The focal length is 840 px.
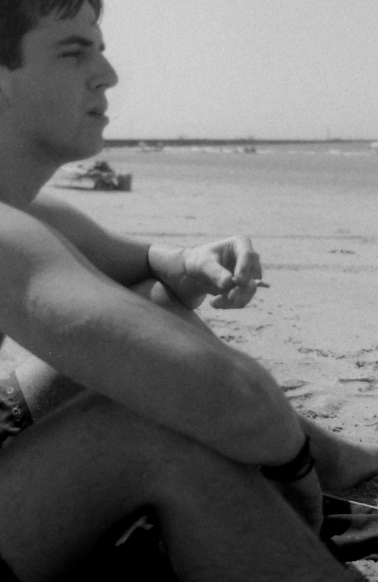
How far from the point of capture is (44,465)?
1.62 metres

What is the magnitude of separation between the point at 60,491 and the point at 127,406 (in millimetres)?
210

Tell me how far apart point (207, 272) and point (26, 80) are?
0.79 metres

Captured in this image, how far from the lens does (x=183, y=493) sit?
1611 mm

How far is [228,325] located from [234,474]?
10.8 feet

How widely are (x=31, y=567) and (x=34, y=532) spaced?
0.08 meters

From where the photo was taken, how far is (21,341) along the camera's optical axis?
160 cm

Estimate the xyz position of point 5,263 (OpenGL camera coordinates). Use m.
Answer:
(-0.34, 0.05, -1.56)

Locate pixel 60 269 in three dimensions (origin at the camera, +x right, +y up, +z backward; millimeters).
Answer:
(-235, 40, -1550)

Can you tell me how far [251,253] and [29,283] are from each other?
40.5 inches

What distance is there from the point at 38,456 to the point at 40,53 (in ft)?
3.23

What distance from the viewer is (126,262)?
2.77 metres

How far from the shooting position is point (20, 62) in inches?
79.5

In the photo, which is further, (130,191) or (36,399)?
(130,191)

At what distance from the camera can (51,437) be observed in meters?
1.64

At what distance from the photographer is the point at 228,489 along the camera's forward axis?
1.60 meters

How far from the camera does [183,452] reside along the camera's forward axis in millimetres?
1605

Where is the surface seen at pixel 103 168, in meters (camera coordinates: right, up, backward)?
(-1.57, 2.24, -15.35)

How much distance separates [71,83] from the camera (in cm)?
204

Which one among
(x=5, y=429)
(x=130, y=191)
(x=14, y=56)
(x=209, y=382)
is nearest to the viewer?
(x=209, y=382)

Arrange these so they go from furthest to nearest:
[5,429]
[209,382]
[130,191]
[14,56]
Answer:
[130,191], [5,429], [14,56], [209,382]

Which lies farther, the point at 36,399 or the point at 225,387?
the point at 36,399

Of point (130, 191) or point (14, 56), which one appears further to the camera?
point (130, 191)
